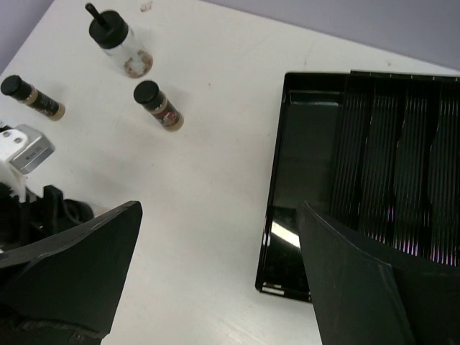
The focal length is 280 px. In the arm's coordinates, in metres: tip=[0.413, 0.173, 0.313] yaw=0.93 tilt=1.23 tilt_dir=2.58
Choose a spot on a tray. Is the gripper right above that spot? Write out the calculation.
Tray: at (305, 165)
Spot straight below the gripper: (270, 251)
Offset right in the picture ≈ 0.060 m
Offset up in the picture ≈ 0.127 m
Picture right, in the arm's axes = (cos(yaw), sin(yaw)) = (cos(0.93), sin(0.93)) = (0.598, 0.802)
Picture up, in the arm's axes = (-sin(yaw), cos(yaw)) = (-0.802, 0.598)
Move = offset right · picture right + offset up · picture up = 0.060 · (0.598, 0.802) + 0.127 · (-0.802, 0.598) = (-0.066, 0.124) m
Target = tip + move = (0.413, 0.173) + (-0.066, 0.124) = (0.347, 0.297) m
Length of the move = √((-0.066)² + 0.124²) = 0.140 m
Lined up (within 0.02 m)? 0.140 ≥ 0.02, so no
